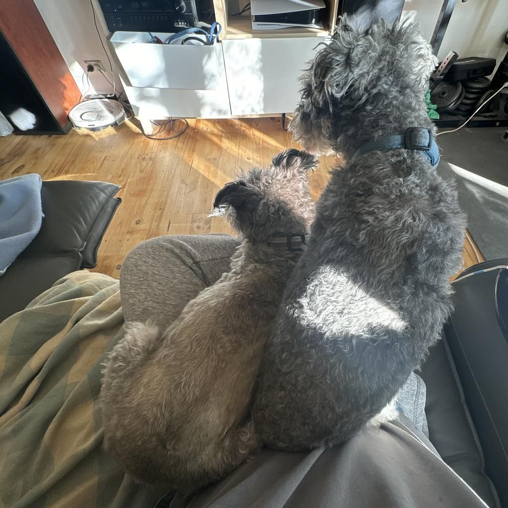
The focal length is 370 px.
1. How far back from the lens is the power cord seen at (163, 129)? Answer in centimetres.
221 cm.
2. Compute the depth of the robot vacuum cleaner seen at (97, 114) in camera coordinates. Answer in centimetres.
219 cm.
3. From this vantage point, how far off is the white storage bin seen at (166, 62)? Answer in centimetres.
179 cm.
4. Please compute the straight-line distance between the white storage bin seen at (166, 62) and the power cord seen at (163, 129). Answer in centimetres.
47 cm.
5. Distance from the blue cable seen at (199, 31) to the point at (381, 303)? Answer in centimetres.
167 cm.
